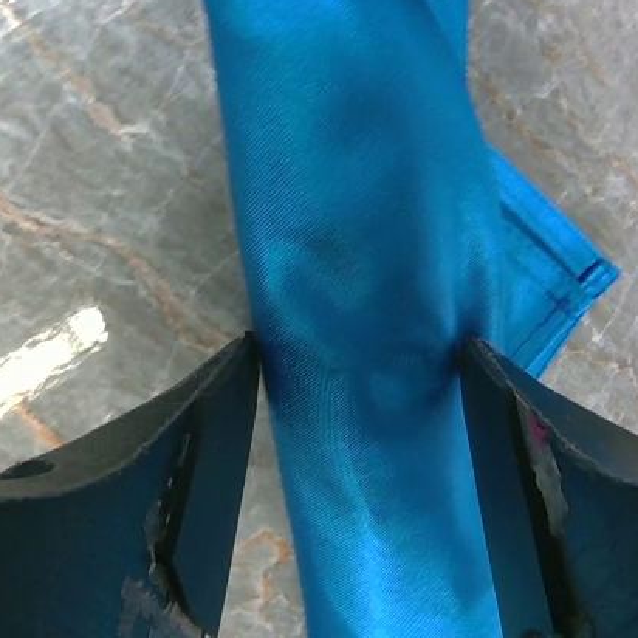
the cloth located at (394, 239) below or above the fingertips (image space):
above
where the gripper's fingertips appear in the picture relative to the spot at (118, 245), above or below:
below
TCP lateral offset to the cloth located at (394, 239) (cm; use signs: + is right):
+0.8
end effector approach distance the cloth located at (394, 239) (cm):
0.8
